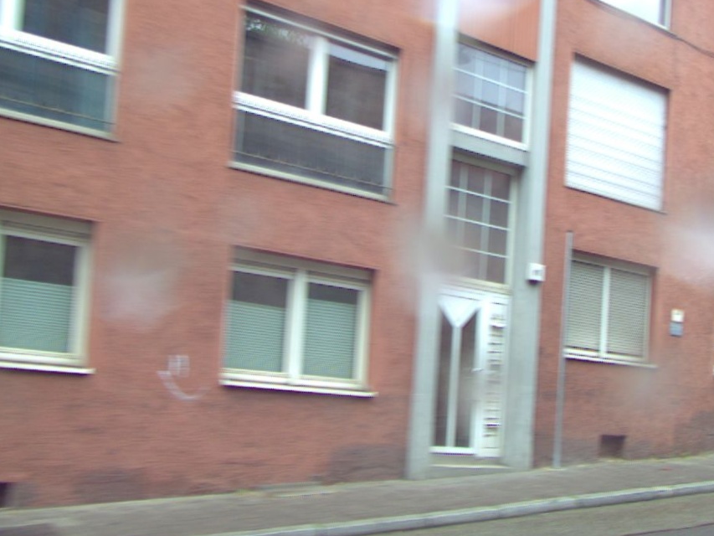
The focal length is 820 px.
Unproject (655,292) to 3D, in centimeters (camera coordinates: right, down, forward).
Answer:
(464, 39, 1324)

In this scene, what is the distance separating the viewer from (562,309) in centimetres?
1226

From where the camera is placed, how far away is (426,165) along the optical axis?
10.7 meters

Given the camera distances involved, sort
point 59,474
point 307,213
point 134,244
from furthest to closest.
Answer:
point 307,213
point 134,244
point 59,474

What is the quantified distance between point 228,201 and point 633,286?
23.1ft

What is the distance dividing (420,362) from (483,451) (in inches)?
70.6

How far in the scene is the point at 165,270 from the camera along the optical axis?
8674mm

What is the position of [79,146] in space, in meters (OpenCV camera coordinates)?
(-2.79, -1.17, 8.25)

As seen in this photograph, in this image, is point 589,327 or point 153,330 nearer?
point 153,330

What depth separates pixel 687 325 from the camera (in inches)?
536

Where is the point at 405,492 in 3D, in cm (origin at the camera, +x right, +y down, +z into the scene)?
(52, 234, 883)

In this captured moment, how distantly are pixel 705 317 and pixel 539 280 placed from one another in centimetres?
385

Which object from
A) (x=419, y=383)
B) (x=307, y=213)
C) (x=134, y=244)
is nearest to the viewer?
(x=134, y=244)

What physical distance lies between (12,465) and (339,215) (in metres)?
4.58

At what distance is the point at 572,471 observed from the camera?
10.6m

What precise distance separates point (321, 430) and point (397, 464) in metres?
1.22

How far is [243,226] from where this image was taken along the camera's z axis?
9.26 meters

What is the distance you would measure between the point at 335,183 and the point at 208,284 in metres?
2.12

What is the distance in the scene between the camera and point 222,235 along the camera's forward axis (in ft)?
29.7

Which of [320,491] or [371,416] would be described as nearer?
[320,491]

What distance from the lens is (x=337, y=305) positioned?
33.5 ft

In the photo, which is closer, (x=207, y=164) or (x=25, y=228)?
(x=25, y=228)

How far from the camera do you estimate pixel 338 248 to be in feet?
32.6
